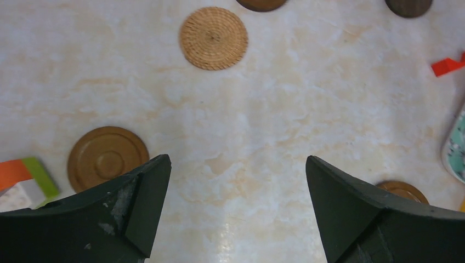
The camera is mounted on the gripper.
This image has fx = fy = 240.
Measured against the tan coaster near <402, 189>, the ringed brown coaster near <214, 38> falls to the left in the image.
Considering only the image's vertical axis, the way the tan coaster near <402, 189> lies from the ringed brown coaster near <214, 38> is down.
